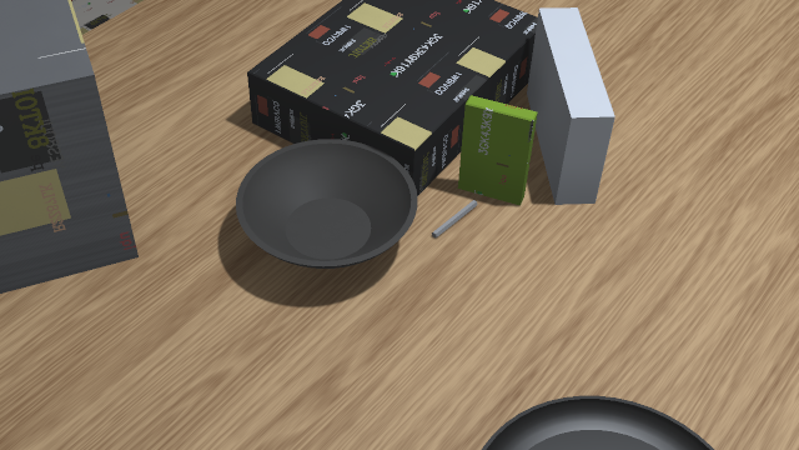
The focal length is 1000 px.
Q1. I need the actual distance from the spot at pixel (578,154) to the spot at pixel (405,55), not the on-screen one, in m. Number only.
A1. 0.14

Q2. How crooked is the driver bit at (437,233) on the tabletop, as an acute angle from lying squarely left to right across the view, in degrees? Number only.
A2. 47

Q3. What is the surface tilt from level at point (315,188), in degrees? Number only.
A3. 40

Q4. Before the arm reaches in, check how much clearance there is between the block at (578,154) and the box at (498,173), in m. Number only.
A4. 0.02

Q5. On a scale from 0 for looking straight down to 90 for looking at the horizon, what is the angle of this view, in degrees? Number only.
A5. 44

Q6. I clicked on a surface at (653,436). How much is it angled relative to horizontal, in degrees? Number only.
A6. 18

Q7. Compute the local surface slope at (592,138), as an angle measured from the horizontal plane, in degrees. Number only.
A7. 90

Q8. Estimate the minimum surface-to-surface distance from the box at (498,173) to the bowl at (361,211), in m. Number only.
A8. 0.04

